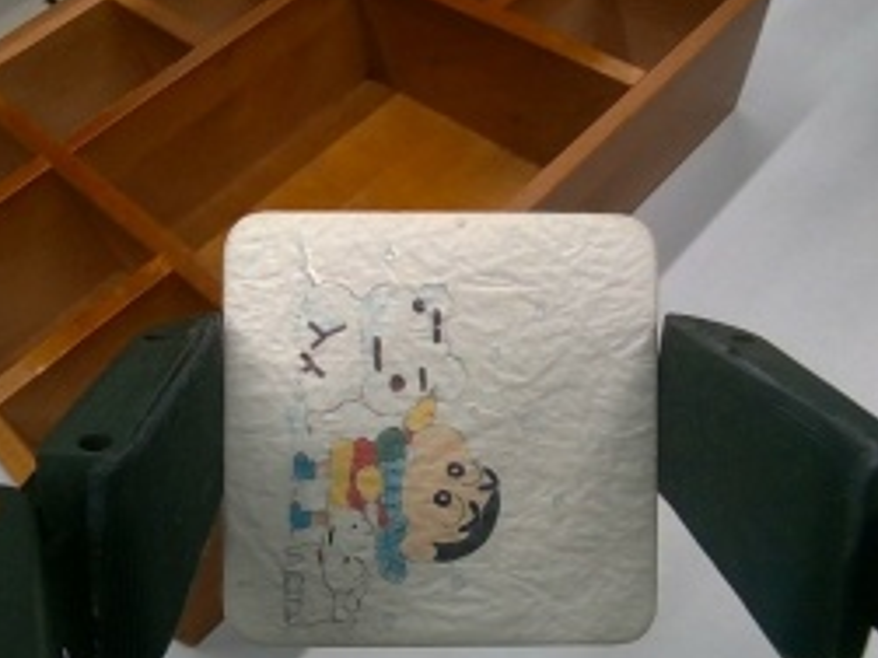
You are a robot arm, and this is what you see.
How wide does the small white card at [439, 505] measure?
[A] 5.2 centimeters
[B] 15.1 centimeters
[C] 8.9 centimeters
[A] 5.2 centimeters
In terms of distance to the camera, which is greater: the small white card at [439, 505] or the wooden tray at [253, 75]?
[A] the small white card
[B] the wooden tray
[B] the wooden tray
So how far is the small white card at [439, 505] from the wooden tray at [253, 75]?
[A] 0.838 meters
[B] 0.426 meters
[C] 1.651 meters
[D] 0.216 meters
[D] 0.216 meters
